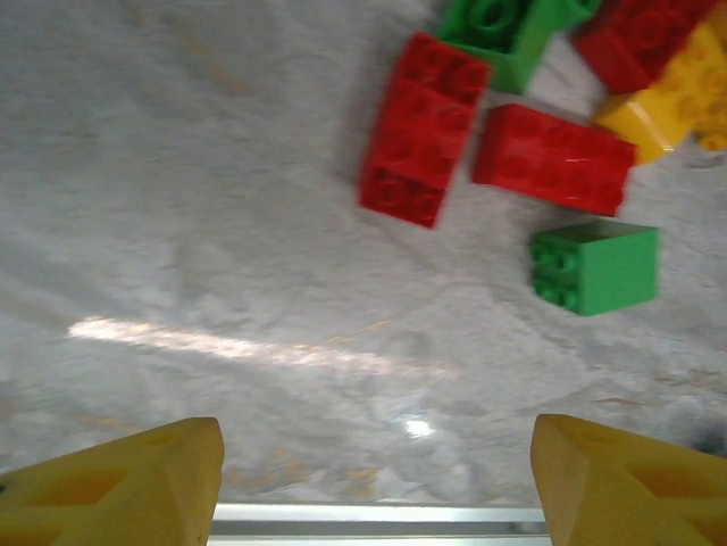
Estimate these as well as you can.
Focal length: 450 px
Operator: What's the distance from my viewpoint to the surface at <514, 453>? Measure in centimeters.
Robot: 23.0 cm.
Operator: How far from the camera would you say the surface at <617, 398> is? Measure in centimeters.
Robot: 24.1 cm.
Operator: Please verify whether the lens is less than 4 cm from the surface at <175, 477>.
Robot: Nope.
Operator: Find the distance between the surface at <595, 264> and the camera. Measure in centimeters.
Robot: 17.8 cm.
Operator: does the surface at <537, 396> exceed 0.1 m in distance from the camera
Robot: Yep.
